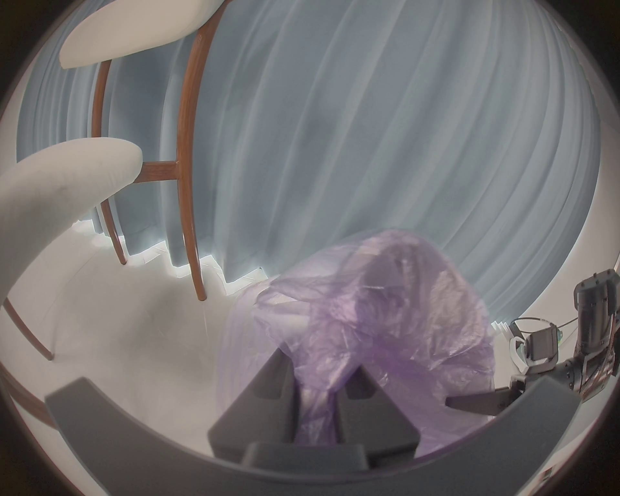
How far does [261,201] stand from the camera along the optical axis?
1.428 ft

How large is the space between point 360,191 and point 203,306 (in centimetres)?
62.5

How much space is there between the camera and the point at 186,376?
1.014ft

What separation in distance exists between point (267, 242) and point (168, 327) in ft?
1.408

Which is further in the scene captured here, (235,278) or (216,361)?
(235,278)

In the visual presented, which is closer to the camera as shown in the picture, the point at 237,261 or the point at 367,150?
the point at 367,150

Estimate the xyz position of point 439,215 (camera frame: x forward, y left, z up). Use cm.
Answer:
(44.3, -41.0, 10.6)

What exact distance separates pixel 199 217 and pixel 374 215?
0.524m

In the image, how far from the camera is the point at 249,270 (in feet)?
1.860

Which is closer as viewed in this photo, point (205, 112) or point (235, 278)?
point (205, 112)

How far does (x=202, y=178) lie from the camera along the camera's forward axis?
39.2cm

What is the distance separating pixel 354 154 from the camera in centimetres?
35.1

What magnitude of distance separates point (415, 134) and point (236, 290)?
0.743m

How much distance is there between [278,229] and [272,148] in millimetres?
249

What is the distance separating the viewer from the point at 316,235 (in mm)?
478

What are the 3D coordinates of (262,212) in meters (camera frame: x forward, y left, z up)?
(0.459, 0.136, 0.102)

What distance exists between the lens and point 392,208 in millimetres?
431

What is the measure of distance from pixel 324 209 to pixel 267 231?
19.6 cm

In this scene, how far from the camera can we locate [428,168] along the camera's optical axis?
0.342m

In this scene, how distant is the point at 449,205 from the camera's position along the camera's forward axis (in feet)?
1.365

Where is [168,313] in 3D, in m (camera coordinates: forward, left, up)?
(0.425, 0.469, -0.216)
